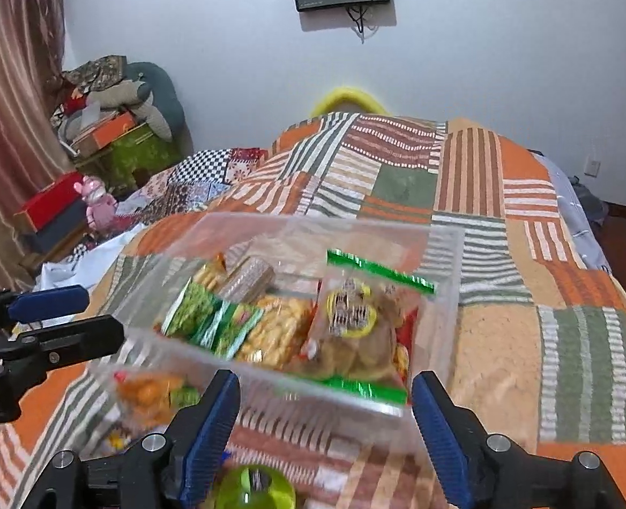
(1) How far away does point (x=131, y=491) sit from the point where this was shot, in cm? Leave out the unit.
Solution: 5.1
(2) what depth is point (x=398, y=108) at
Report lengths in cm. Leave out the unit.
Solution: 139.5
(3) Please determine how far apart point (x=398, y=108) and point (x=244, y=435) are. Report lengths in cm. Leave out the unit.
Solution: 150.3
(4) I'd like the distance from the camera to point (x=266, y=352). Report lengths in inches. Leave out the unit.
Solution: 8.9
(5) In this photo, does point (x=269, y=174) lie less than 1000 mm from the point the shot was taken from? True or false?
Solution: true
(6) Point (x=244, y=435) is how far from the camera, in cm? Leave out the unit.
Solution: 20.8
